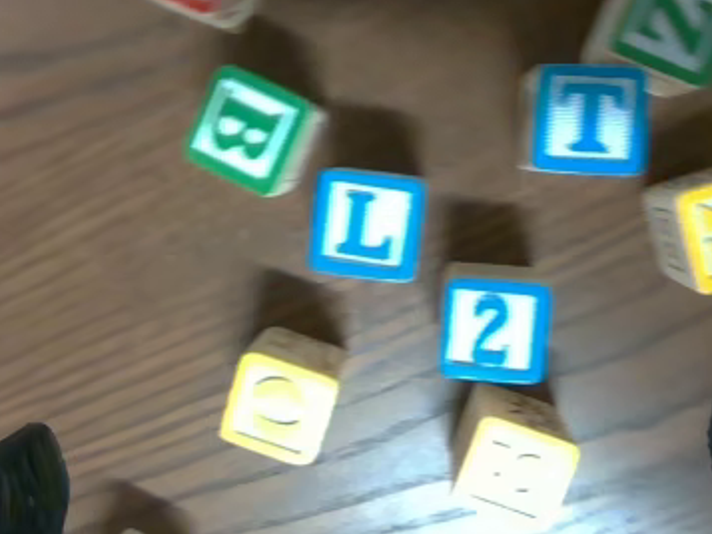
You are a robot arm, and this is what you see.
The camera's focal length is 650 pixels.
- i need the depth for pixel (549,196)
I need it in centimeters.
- 20.9 cm
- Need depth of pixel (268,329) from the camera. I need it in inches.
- 8.7 in
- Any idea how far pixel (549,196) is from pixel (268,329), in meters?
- 0.103 m
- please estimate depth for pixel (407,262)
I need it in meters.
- 0.186 m
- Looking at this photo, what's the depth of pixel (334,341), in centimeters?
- 22.5 cm
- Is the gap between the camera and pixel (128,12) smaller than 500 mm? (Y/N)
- Y
